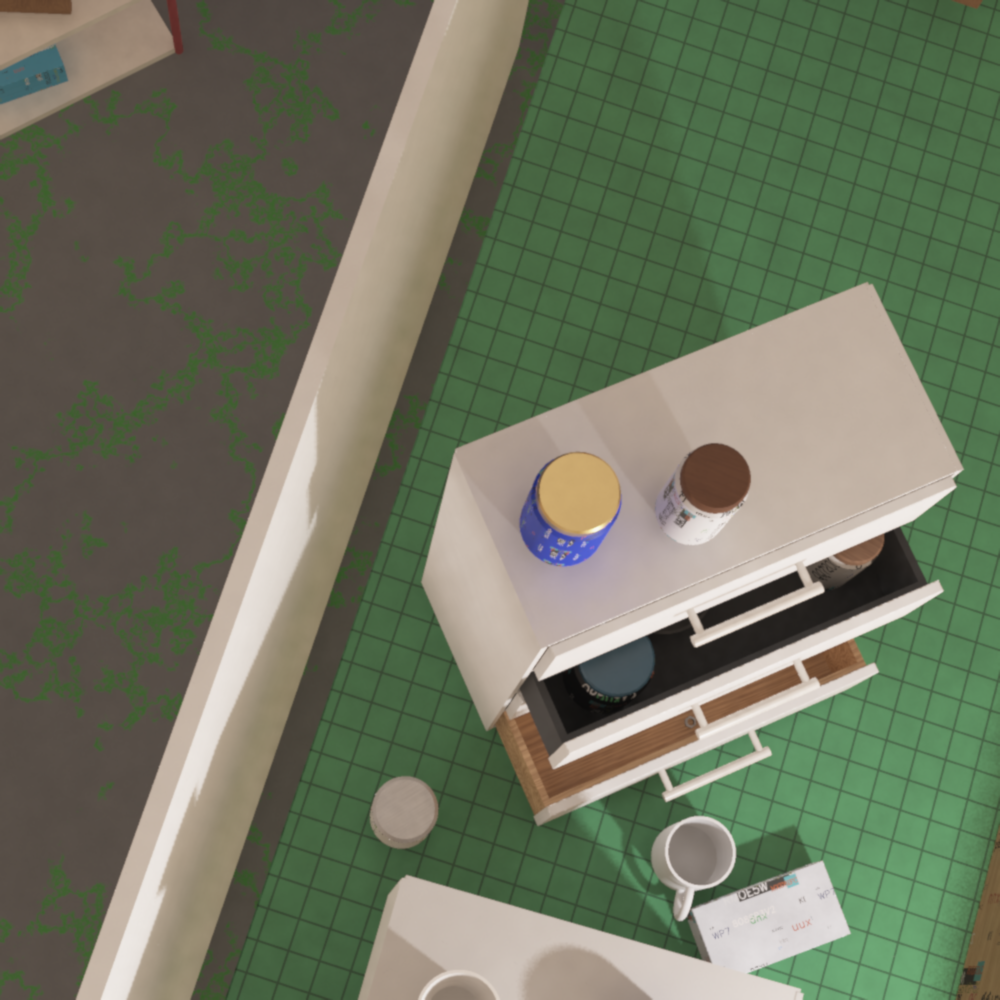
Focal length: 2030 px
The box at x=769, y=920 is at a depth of two hundred thirty-four centimetres.
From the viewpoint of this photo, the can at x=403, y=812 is two hundred twenty-seven centimetres away.
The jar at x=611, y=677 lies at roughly two hundred centimetres from the camera.
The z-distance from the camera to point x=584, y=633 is one hundred eighty-three centimetres.
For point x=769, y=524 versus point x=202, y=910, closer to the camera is point x=769, y=524.
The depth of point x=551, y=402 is two hundred fifty-one centimetres.
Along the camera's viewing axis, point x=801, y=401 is one hundred eighty-nine centimetres out.
